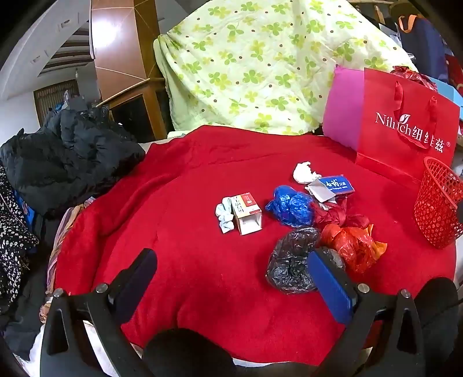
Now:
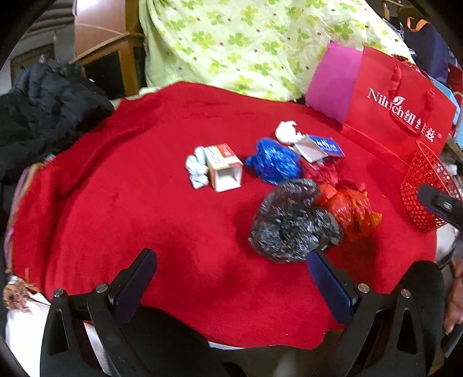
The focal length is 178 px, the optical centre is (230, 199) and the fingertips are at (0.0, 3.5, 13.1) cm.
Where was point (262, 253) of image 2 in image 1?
[275, 286]
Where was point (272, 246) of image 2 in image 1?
[282, 281]
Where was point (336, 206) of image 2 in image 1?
[339, 244]
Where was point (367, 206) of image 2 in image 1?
[367, 240]
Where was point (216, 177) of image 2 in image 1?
[240, 223]
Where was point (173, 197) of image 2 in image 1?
[205, 240]
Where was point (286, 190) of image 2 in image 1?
[292, 238]
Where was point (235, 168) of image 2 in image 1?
[256, 214]
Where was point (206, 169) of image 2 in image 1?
[232, 217]
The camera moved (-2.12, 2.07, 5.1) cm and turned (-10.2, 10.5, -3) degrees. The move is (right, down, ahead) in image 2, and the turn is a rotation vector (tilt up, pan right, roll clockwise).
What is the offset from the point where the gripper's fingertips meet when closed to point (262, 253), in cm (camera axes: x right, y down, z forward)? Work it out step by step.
Match in image 1: (275, 286)
Lens distortion: too large to triangulate
Depth: about 17.0 cm
Right of the camera: about 3.2 cm
Down from the camera: about 5.4 cm
From the fingertips = (right, down, depth) - fingertips = (3.2, 5.4, 17.0) - (0.0, 3.5, 13.1) = (3.2, 1.9, 3.9) cm
Would the fingertips close on that exact spot? no
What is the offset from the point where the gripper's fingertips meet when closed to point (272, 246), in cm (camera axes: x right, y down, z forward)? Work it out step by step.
Match in image 1: (282, 281)
Lens distortion: too large to triangulate
Depth: about 16.6 cm
Right of the camera: about 4.0 cm
Down from the camera: about 4.6 cm
From the fingertips = (right, down, depth) - fingertips = (4.0, 4.6, 16.6) - (0.0, 3.5, 13.1) = (4.0, 1.1, 3.5) cm
Would the fingertips close on that exact spot? no
